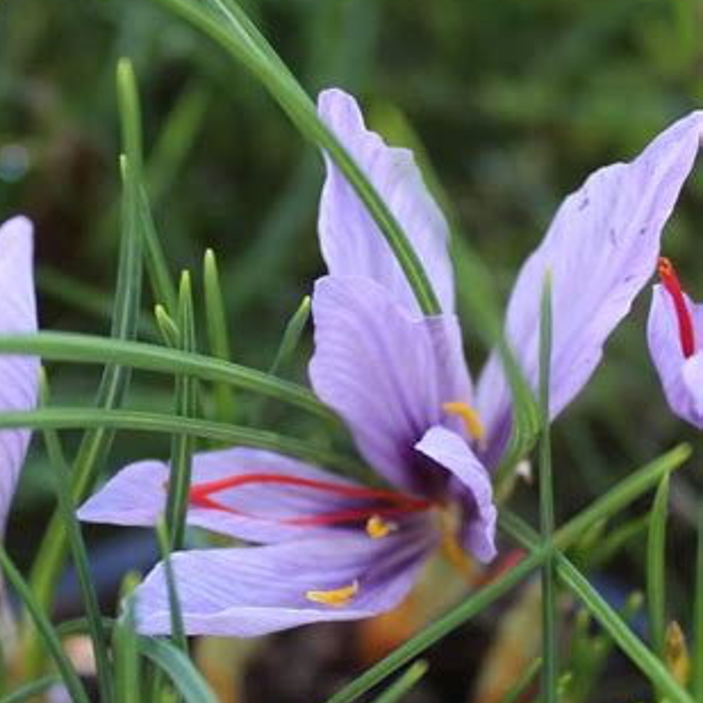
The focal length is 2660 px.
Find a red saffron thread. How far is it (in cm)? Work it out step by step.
Position in the image: (319, 485)
Endpoints: (192, 490), (431, 506)
Size in the image = √((431 − 192)² + (506 − 490)²) = 240 px
Physical size ≈ 2.8 cm
Depth = focal length × physical size ÷ size in the image = 2660 × 2.8 ÷ 240 = 31.0 cm
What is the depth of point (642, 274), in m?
0.281
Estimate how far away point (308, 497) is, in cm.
31.4
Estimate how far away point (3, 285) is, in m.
0.264
